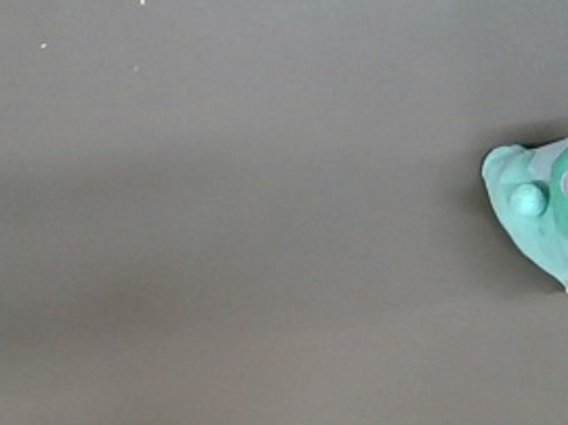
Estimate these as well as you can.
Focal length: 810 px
From where this photo was taken, how far away is pixel 466,105?
(A) 639 millimetres
(B) 1399 millimetres
Answer:
A
What distance separates pixel 560,319 from the camera?
(A) 684 millimetres
(B) 1273 millimetres
Answer:
A
Next, the distance between pixel 560,319 and pixel 219,63.
(A) 348 millimetres
(B) 180 millimetres
Answer:
A
Taking depth into account, what's the distance between pixel 392,292 and pixel 353,359?
(A) 35 millimetres
(B) 123 millimetres
(C) 228 millimetres
(D) 66 millimetres
Answer:
D
What distance is pixel 392,292 from the camera at?
(A) 228 millimetres
(B) 670 millimetres
(C) 391 millimetres
Answer:
B
Need depth of pixel 219,63 from the camera.
(A) 621 millimetres
(B) 315 millimetres
Answer:
A
depth of pixel 353,359
(A) 3151 millimetres
(B) 681 millimetres
(C) 1465 millimetres
(D) 317 millimetres
Answer:
B
